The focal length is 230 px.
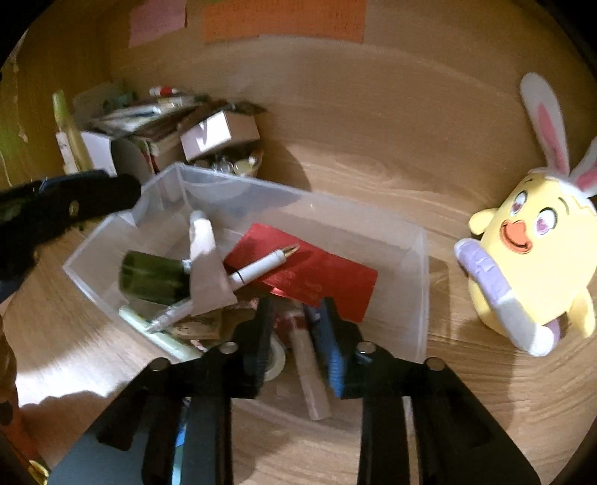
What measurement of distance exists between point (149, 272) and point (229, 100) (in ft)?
0.794

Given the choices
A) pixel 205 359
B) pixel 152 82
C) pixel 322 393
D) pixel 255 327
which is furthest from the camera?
pixel 152 82

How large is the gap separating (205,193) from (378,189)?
0.210m

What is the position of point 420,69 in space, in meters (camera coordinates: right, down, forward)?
(0.129, -0.182, 0.155)

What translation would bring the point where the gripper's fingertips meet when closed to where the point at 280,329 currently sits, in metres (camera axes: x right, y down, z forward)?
(-0.012, 0.024, 0.034)

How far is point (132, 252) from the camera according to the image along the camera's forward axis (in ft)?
0.536

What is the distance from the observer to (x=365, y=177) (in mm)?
271

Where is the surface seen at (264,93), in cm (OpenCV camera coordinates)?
(-3.6, -19.0, 23.8)

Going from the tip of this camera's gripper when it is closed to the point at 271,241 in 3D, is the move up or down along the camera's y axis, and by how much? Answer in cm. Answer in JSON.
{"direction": "up", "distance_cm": 4.2}

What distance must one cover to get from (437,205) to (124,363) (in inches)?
15.32

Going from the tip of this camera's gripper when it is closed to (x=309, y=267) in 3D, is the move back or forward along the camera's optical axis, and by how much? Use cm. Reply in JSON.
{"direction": "forward", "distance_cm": 6.2}

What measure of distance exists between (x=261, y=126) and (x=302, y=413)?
317 mm

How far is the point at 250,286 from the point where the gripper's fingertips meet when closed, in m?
0.068

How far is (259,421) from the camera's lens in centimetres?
13.3

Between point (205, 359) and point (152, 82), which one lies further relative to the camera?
point (152, 82)

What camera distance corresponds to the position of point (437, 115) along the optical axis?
18.2cm

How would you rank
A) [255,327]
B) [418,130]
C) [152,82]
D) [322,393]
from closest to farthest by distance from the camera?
[255,327] → [322,393] → [418,130] → [152,82]

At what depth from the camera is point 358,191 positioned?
289mm

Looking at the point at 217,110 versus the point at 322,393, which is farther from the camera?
the point at 217,110

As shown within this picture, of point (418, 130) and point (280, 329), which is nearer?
point (280, 329)

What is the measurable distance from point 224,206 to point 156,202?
75 mm

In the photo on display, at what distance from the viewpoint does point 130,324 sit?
0.523 ft

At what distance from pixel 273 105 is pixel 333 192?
0.141 m

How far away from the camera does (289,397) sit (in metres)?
0.147

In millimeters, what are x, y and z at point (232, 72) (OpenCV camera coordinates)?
(-80, -226, 226)

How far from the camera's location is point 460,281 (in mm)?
224

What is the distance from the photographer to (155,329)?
151 mm
